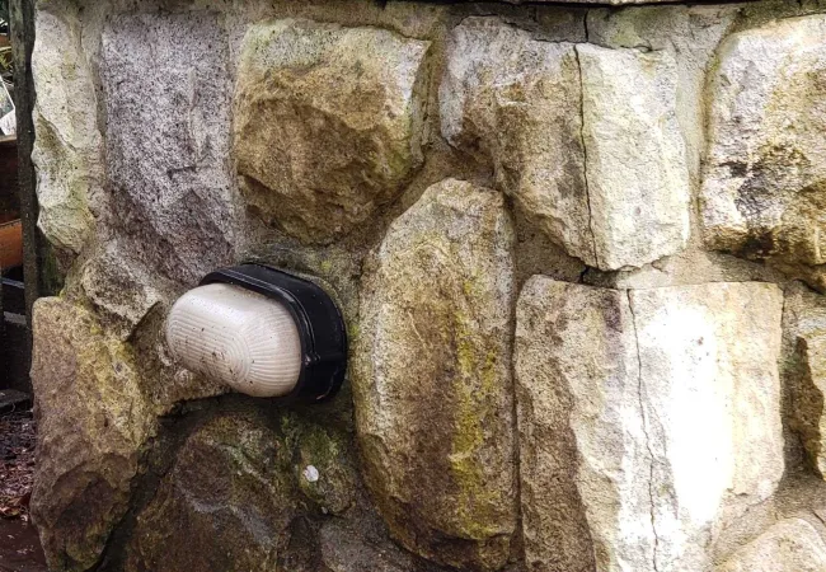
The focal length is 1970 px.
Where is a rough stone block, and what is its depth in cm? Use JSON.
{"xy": [441, 378], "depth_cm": 198.8}
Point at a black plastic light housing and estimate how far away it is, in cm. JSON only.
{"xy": [308, 323], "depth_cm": 208.5}
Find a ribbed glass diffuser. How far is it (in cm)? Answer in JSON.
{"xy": [236, 340], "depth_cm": 209.4}
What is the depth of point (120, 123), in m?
2.396
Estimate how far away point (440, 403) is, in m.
1.993
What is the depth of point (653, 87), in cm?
184.7
